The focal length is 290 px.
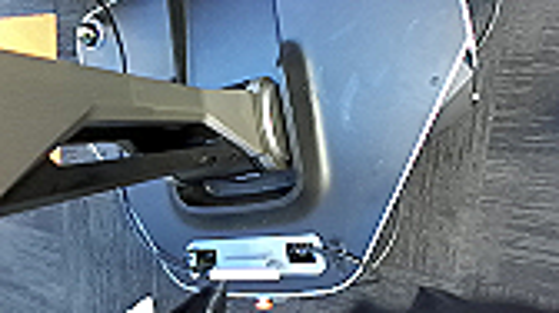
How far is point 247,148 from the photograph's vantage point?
31.9 centimetres

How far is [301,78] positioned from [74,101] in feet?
0.971

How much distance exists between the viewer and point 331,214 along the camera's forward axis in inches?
15.49

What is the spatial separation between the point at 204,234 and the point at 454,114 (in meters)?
0.409

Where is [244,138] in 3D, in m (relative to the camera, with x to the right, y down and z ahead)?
(-0.029, -0.023, 0.312)

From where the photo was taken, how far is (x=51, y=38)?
94.0 cm

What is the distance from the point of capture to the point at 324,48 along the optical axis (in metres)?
0.398

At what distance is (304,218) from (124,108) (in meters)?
0.281

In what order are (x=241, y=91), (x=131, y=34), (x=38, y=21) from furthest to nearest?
(x=38, y=21) → (x=131, y=34) → (x=241, y=91)

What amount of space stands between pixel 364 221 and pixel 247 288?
0.653ft

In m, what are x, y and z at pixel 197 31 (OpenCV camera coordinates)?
(-0.130, -0.226, 0.513)

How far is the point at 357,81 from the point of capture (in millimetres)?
382

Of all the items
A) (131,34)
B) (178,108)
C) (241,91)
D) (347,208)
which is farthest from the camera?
(131,34)

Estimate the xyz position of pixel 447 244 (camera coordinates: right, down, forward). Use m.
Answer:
(0.373, 0.181, 0.613)

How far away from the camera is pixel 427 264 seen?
24.85 inches

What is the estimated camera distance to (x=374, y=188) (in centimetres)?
37.4

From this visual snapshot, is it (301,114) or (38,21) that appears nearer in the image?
(301,114)

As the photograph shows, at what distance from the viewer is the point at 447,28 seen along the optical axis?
1.129 ft

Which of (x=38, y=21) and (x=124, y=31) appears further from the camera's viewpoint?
(x=38, y=21)

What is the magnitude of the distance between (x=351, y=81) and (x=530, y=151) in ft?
1.389

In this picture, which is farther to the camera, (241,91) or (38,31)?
(38,31)

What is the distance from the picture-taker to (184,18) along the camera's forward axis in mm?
524

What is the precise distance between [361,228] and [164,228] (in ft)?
1.054
